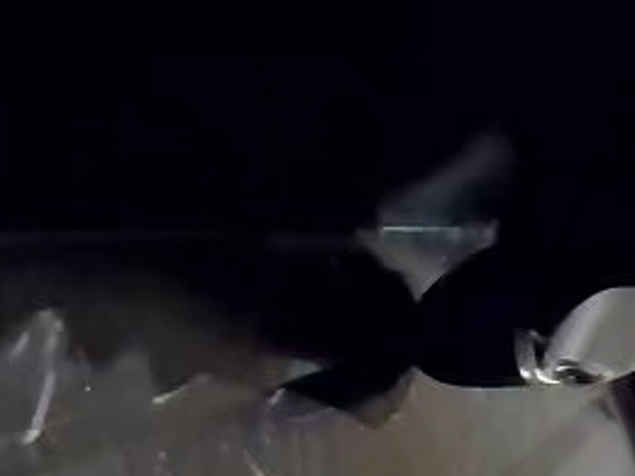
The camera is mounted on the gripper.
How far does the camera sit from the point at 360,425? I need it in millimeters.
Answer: 114 mm, roughly.
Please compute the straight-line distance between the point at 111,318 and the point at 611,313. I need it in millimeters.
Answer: I'd say 65 mm.
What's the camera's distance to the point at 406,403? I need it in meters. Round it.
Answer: About 0.12 m.
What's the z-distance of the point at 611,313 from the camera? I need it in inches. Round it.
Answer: I'd say 4 in.
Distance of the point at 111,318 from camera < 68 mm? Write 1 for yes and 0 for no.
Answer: 0
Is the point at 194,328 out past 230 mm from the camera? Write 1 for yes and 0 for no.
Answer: 0
